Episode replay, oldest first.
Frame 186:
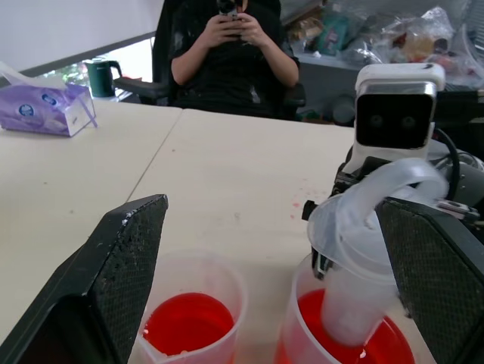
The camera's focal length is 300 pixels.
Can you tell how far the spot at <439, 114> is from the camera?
That's 6.8 inches.
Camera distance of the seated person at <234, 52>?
Maybe 41.1 inches.
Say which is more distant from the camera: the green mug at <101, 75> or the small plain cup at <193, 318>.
The green mug is deeper.
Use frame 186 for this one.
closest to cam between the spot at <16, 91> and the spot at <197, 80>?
The spot at <16, 91> is nearer the lens.
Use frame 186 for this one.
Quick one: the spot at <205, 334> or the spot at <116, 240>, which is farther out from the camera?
Looks like the spot at <205, 334>.
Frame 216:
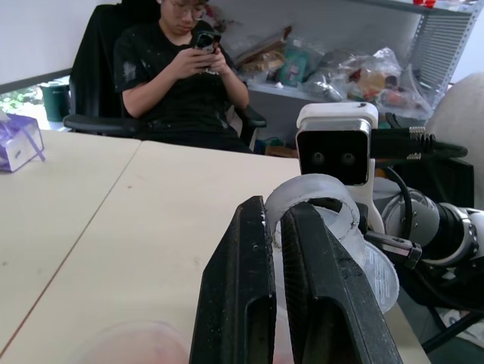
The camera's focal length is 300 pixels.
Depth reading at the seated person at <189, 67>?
It's 37.5 inches away.
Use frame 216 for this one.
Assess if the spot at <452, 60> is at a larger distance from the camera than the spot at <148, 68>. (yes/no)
Yes
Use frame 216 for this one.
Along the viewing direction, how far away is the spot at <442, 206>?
I'd say 11.6 inches.
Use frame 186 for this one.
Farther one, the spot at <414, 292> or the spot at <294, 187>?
The spot at <294, 187>, I'd say.
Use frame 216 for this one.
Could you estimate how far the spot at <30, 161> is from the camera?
It's roughly 19.5 inches from the lens.
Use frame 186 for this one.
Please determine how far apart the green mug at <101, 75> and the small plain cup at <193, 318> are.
Close to 56.9 inches.
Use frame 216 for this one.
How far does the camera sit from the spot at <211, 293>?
It's about 2.5 inches away.
